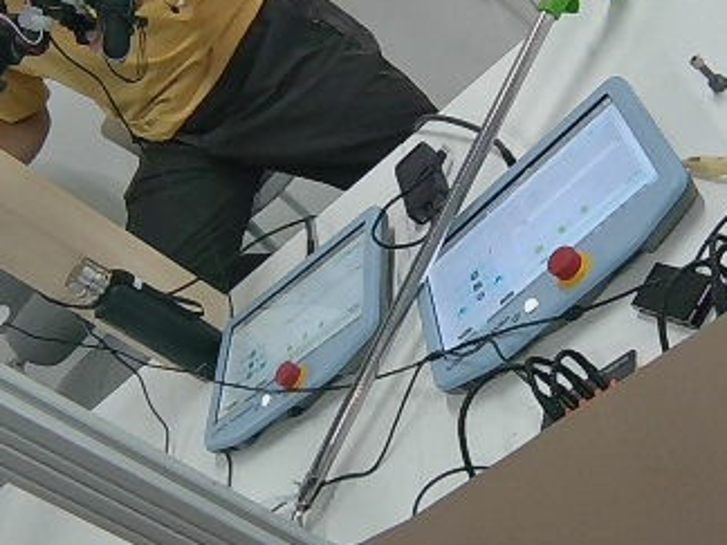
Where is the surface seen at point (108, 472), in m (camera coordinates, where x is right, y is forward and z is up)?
(-0.160, 0.673, -0.126)

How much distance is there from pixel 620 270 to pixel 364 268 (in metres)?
0.37

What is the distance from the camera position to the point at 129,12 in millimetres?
1305

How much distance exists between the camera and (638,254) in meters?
0.87

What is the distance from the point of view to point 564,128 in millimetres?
1017

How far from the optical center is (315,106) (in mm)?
1667

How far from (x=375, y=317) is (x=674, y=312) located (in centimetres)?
38.6

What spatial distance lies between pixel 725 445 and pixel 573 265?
1.031 feet

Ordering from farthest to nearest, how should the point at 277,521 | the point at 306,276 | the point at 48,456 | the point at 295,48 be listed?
1. the point at 295,48
2. the point at 306,276
3. the point at 277,521
4. the point at 48,456

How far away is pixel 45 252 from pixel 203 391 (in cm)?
27.1

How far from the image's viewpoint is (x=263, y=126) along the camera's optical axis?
1683 mm

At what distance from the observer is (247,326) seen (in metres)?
1.34

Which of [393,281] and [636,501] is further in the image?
[393,281]

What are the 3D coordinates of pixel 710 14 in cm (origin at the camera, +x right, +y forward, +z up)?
(33.9, 98.8, 25.3)

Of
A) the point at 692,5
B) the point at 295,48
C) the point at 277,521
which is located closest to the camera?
the point at 277,521

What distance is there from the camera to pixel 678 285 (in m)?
0.80

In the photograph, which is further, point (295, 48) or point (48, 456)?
point (295, 48)

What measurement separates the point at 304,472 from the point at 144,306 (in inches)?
14.30

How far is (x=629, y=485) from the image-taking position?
0.61 meters

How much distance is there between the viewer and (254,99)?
1685 millimetres

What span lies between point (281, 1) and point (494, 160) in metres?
0.70

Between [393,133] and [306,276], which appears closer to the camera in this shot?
[306,276]

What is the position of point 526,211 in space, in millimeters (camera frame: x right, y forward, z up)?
(158, 995, 59)
